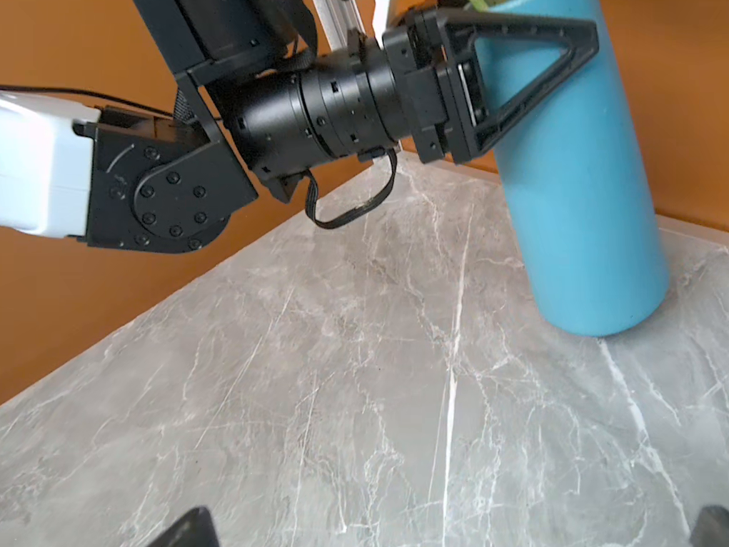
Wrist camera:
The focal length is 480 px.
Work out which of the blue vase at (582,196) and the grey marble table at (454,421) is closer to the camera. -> blue vase
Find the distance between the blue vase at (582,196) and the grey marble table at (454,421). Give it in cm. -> 17.5
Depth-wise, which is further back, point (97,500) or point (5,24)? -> point (5,24)
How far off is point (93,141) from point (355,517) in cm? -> 25.1
